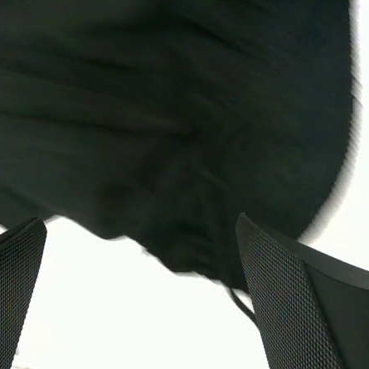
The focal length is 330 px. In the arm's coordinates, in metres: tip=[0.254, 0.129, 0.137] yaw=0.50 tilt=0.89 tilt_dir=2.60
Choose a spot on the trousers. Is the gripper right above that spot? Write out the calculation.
Trousers: at (134, 112)
Spot straight below the gripper: (220, 189)
Error right in the image: about -0.064 m
Error up in the image: about 0.056 m
Image right, in the arm's axes = (cos(yaw), sin(yaw)) = (cos(0.50), sin(0.50)) = (0.878, 0.479)
Image up, in the arm's axes = (-sin(yaw), cos(yaw)) = (-0.479, 0.878)
Move = error right * image right + error up * image up = -0.064 * (0.878, 0.479) + 0.056 * (-0.479, 0.878) = (-0.083, 0.019) m
Goal = tip + move = (0.254, 0.129) + (-0.083, 0.019) = (0.171, 0.148) m
Length of the move = sqrt((-0.083)^2 + 0.019^2) = 0.085 m
Lined up (within 0.02 m)? 0.085 >= 0.02, so no
